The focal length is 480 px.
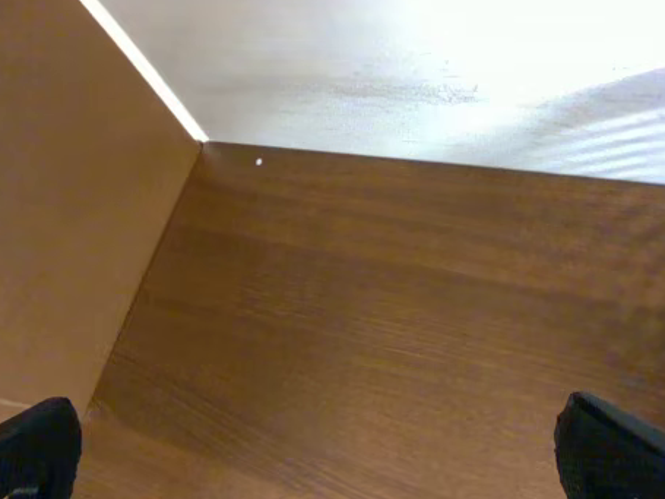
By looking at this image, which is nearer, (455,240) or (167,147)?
(455,240)

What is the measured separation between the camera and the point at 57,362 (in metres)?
0.56

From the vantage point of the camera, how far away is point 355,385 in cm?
53.5

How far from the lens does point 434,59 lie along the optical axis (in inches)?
18.27

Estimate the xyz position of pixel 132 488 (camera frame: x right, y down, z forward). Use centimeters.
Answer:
(-23.6, 28.0, 54.8)

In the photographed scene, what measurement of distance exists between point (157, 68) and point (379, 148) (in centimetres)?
30.6

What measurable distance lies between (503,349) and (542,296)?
7.5 centimetres

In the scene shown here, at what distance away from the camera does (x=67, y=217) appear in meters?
0.55

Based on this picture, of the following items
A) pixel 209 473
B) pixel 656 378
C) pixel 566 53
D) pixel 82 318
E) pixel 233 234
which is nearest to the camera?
pixel 566 53

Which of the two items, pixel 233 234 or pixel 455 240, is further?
pixel 233 234

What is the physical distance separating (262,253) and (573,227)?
15.17 inches

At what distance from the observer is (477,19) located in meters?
0.41

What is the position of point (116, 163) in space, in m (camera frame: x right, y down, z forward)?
(-0.278, -0.111, 0.605)

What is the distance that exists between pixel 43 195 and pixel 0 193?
0.05 m

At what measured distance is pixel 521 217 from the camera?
572mm

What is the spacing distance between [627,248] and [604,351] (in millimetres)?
122

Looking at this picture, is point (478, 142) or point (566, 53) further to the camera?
point (478, 142)

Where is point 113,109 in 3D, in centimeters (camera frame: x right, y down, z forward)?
(-27.5, -17.6, 59.0)

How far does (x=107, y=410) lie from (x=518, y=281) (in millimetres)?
530

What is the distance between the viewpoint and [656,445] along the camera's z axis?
2.87 inches

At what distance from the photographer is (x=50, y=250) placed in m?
0.53

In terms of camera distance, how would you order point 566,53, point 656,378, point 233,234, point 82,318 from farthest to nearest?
point 233,234, point 82,318, point 656,378, point 566,53

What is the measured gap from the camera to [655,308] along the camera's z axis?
1.615 feet
